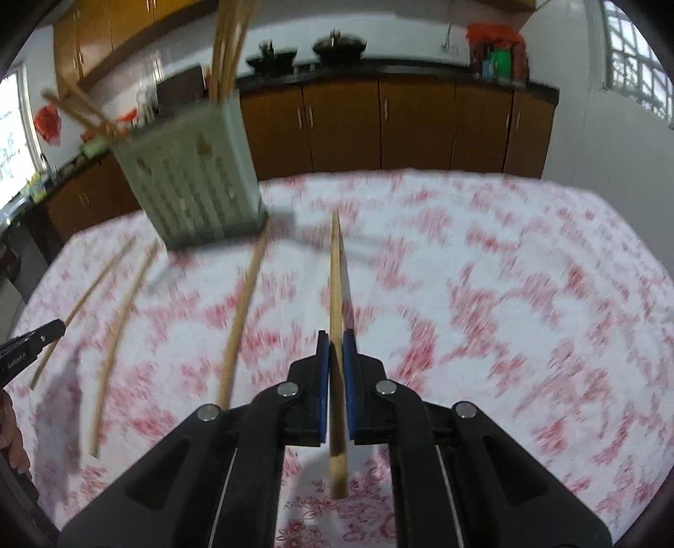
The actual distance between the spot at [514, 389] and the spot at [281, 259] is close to 21.4 centimetres.
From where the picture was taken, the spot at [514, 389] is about 12.3 centimetres away.
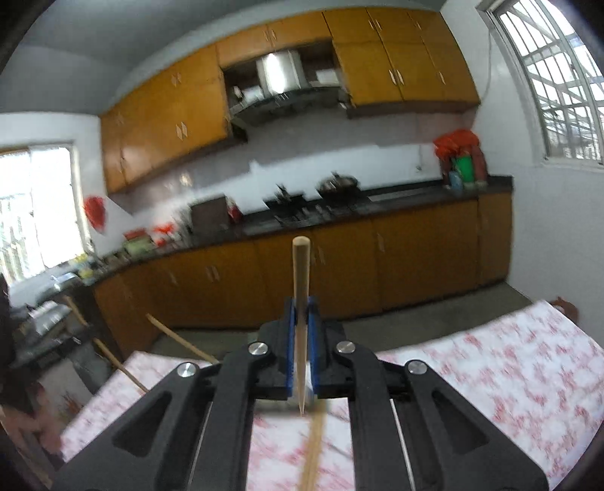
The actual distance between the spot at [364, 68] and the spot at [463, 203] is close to 115.0 centimetres.
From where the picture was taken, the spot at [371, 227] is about 135.7 centimetres away.
